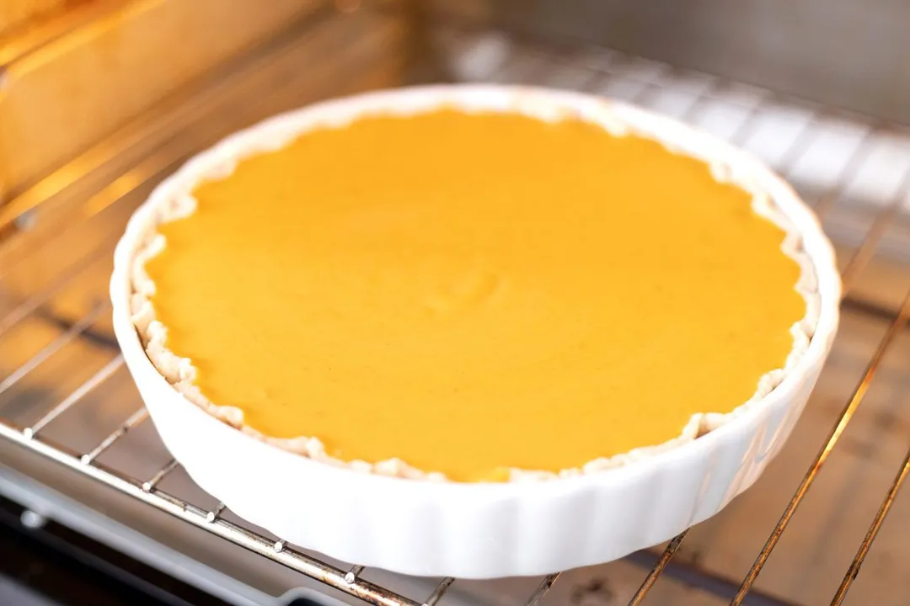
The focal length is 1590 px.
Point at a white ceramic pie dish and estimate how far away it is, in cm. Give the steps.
Pixel: (482, 511)
Opposite edges: (155, 423), (805, 396)
Apparent span = √((805 - 155)² + (423 - 396)²) = 651 px
Actual span ≈ 21.8 cm
Distance from the camera = focal length · actual span / apparent span = 1590 · 21.8 / 651 = 53.2 cm
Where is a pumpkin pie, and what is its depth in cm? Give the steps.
Pixel: (473, 294)
Opposite edges: (136, 289), (810, 298)
Apparent span = √((810 - 136)² + (298 - 289)²) = 674 px
Actual span ≈ 25.6 cm
Distance from the camera = focal length · actual span / apparent span = 1590 · 25.6 / 674 = 60.4 cm
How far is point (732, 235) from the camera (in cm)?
63.6
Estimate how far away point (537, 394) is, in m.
0.559
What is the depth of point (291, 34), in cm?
79.8
